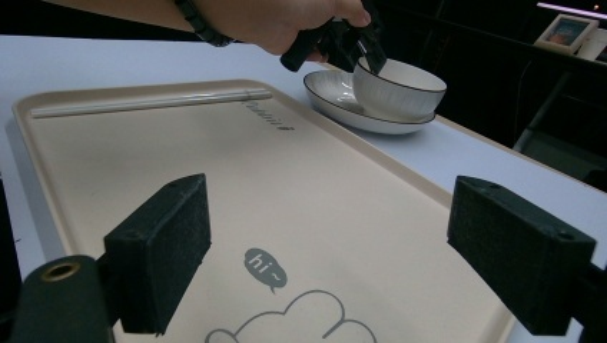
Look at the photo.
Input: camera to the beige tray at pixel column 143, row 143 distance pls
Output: approx. 27.3 cm
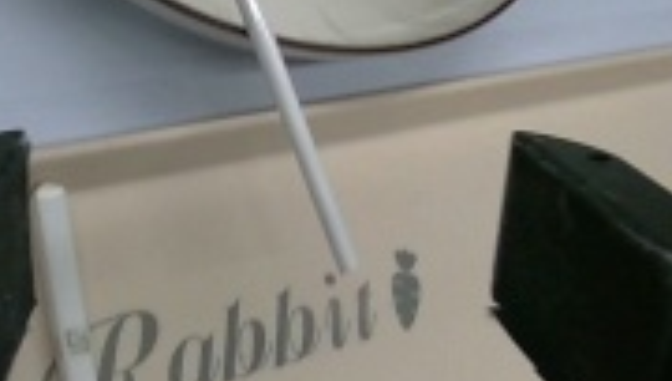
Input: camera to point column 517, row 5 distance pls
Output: approx. 26.7 cm
